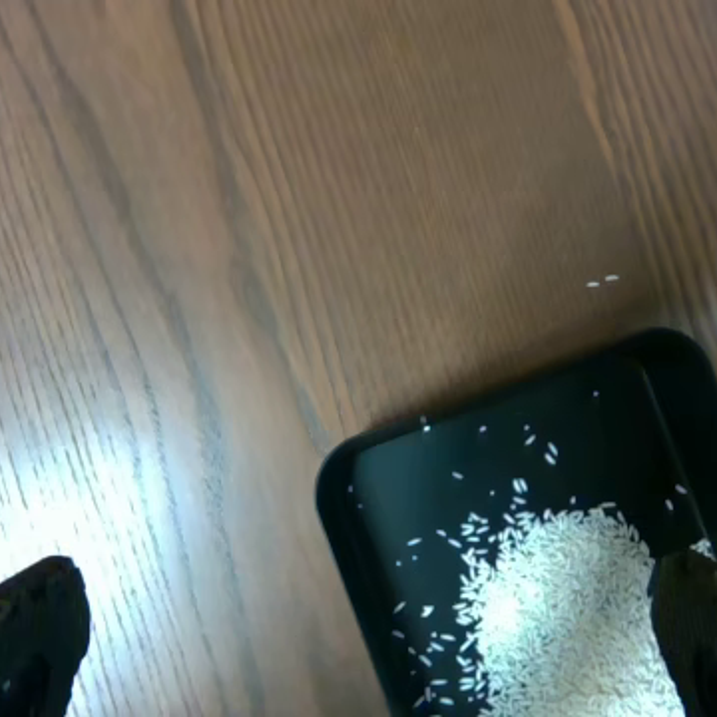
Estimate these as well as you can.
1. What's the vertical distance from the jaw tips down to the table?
I'd estimate 21.8 centimetres.
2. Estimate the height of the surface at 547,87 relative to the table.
Its height is 0.0 centimetres.
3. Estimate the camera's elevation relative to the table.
It's 31.6 centimetres up.
